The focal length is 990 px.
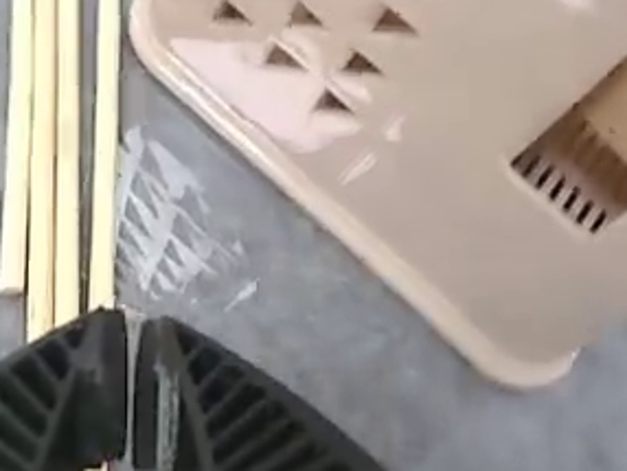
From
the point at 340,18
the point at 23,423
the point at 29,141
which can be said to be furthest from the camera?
the point at 29,141

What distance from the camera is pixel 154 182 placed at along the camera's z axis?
23.9 cm

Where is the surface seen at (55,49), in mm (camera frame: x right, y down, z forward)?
(-65, -47, 242)

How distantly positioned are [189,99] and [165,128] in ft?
0.033

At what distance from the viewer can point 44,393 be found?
0.112m

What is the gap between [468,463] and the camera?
24.0cm

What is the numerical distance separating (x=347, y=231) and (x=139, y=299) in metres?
0.056

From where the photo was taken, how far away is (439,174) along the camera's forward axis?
219 mm

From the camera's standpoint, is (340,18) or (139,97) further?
(139,97)

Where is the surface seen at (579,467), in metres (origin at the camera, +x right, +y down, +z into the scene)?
(0.063, 0.055, 0.250)

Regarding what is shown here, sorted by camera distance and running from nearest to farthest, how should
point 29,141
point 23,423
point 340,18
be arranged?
point 23,423 < point 340,18 < point 29,141

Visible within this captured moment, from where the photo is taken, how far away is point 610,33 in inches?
6.70

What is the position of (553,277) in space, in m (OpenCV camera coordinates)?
(0.051, 0.009, 0.220)

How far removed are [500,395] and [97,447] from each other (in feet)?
0.497

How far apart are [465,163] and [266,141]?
58 mm

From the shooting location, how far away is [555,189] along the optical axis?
209 millimetres

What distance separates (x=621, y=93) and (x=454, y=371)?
8.8 cm

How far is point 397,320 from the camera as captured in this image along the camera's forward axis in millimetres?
249

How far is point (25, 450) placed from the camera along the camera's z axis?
0.101 meters

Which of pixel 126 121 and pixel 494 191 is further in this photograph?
pixel 126 121

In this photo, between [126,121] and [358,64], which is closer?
[358,64]

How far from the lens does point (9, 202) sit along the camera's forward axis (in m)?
0.222
